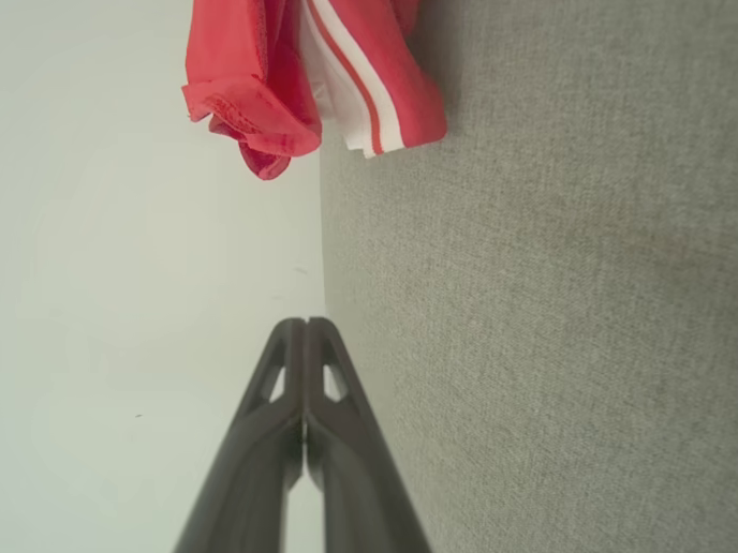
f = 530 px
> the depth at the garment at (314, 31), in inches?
About 6.2 in
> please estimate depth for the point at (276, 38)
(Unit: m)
About 0.150 m
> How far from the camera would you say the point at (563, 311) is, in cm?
About 15.8 cm
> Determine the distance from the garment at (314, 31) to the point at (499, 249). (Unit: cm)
About 9.2 cm
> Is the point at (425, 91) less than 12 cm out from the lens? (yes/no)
No
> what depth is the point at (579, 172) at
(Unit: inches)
About 5.8 in
